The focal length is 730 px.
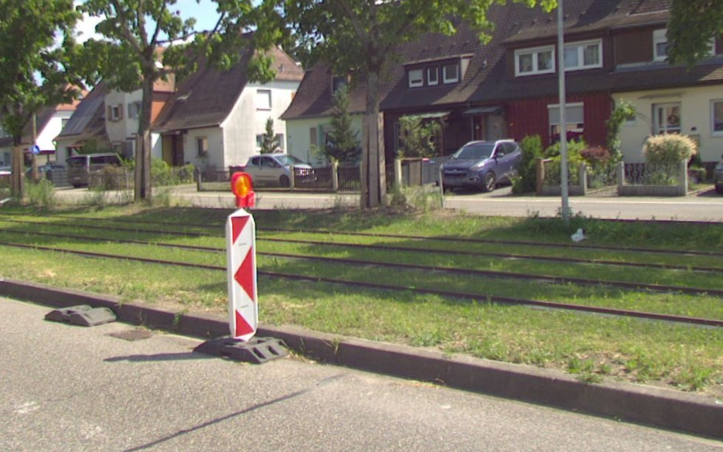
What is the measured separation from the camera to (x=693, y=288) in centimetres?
826

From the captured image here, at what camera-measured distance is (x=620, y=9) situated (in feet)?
98.4

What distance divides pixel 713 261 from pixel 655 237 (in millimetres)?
2088

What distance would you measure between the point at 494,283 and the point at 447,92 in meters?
24.8

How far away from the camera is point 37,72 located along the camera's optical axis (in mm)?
31786

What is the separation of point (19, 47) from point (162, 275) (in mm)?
21890

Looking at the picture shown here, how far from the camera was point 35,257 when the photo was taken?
12.9 metres

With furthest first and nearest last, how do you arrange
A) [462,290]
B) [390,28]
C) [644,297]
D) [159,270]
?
[390,28] → [159,270] → [462,290] → [644,297]

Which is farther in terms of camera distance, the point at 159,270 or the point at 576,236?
the point at 576,236

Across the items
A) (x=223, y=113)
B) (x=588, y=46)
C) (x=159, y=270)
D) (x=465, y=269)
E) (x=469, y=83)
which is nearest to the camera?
(x=465, y=269)

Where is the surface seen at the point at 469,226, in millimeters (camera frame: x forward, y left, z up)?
(14584, -2103, 7)

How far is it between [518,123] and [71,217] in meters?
17.8

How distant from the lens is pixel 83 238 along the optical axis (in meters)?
16.1

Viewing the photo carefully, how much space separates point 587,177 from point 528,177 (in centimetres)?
178

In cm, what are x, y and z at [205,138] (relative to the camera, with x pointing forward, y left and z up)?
(4350, 948, 513)

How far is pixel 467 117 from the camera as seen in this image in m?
30.5

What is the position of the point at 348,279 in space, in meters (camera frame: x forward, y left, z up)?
(9.72, 0.19, -0.67)

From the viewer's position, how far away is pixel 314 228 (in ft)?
54.7

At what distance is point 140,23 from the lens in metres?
28.0

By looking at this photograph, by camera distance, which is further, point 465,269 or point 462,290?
point 465,269

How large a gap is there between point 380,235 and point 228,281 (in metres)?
5.43

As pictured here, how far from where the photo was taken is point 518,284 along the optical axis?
910 cm
